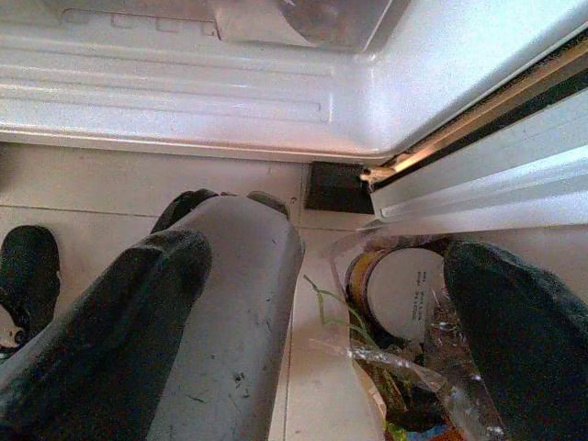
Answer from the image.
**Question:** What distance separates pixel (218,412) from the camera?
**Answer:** approx. 9 cm

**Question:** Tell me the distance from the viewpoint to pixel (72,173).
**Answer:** approx. 54 cm

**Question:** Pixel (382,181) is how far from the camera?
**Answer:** approx. 47 cm

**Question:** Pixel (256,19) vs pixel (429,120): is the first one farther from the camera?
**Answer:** yes

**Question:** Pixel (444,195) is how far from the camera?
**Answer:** approx. 31 cm

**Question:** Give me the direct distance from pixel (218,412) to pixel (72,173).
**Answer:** approx. 55 cm

